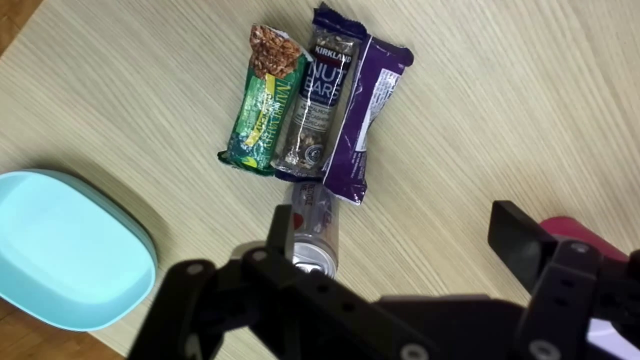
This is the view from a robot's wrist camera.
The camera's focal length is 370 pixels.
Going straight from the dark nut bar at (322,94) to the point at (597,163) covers two hundred sixty-four millimetres.
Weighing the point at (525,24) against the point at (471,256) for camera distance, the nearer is the point at (525,24).
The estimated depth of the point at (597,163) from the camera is three hundred forty-one millimetres.
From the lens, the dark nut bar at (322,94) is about three hundred two millimetres away.
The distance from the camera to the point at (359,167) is three hundred twenty-one millimetres.
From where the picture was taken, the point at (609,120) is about three hundred twenty-three millimetres away.
